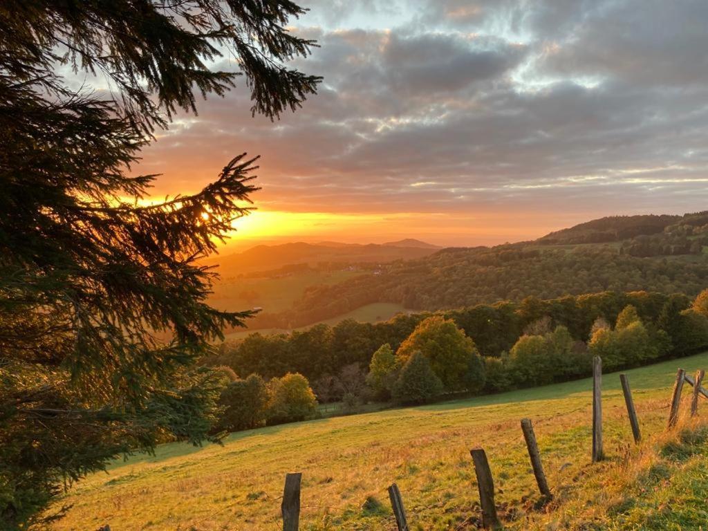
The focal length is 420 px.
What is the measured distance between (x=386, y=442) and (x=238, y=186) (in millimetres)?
22884

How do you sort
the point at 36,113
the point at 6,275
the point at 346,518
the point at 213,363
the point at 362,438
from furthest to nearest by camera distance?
the point at 213,363, the point at 362,438, the point at 346,518, the point at 36,113, the point at 6,275

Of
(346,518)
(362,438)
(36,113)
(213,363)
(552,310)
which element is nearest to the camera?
(36,113)

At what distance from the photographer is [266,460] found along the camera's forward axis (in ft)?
79.2

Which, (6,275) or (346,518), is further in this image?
(346,518)

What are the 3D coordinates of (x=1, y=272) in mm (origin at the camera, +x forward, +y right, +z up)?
(3449, -2876, -54)

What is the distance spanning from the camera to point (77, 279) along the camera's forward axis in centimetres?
455

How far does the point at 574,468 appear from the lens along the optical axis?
9.38 metres

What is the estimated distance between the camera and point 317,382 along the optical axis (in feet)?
204

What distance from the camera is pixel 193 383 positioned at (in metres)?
6.97

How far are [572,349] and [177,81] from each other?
227 feet

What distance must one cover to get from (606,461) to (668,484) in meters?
2.62

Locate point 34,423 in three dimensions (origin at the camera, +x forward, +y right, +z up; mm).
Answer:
(5938, -4495, -2221)

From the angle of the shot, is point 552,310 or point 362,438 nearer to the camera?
point 362,438

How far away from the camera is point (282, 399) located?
48750 mm

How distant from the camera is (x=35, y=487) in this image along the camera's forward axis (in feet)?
19.8

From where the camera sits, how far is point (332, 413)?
51531mm

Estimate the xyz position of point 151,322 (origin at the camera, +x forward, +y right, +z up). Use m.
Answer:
(5.02, -2.40, -0.68)

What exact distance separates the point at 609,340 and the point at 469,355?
2080 centimetres

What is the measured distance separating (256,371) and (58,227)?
2488 inches

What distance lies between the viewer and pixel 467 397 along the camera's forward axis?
52.7 m

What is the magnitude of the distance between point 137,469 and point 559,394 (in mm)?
37615

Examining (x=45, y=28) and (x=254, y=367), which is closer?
(x=45, y=28)
